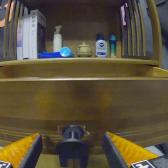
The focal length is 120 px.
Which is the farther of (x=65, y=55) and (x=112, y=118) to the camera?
(x=65, y=55)

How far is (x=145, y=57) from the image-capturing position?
0.406 meters

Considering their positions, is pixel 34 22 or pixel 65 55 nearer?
pixel 65 55

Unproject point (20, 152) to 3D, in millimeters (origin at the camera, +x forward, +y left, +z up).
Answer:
(86, 57, -73)

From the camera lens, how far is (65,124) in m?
0.142

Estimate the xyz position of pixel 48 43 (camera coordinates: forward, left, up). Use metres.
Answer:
(0.620, 0.189, 0.257)

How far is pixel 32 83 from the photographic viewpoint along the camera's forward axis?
0.404 feet

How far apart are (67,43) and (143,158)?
652mm

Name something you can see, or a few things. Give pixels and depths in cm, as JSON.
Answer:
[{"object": "wooden drawer", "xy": [71, 100], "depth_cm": 13.3}, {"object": "small ceramic pot", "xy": [83, 49], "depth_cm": 57.2}, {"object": "white spray bottle", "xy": [57, 38], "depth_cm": 57.7}, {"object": "white lotion bottle", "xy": [101, 46], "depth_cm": 61.2}]

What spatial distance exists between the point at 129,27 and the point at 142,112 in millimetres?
527

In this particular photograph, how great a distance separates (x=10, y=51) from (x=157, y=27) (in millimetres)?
560

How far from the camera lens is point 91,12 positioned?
22.96 inches

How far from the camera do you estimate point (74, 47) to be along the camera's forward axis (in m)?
0.637

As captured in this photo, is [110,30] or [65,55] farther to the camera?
[110,30]

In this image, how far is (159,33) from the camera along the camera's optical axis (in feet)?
1.010

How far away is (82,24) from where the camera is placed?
0.602 metres

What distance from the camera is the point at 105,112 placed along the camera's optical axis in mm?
141

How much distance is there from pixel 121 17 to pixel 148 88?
2.055 ft
